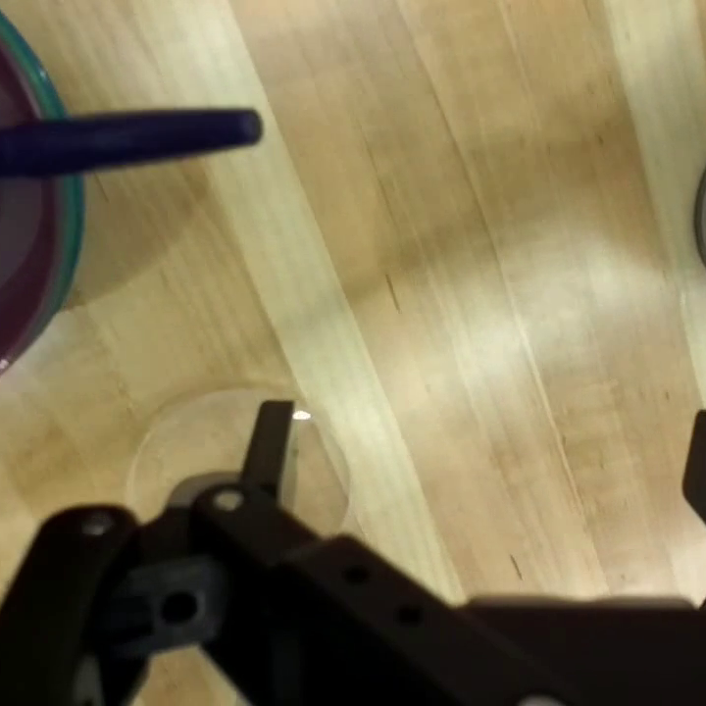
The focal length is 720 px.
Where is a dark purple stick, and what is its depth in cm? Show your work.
Pixel: (54, 148)
Opposite edges: (36, 123), (43, 177)
Size in the image = √((43 − 36)² + (177 − 123)²) = 54 px
Actual size ≈ 1.1 cm
Distance = focal length × actual size ÷ size in the image = 720 × 1.1 ÷ 54 = 14.7 cm
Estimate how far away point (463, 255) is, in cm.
24.0
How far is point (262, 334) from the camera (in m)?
0.245
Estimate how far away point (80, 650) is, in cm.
8.2
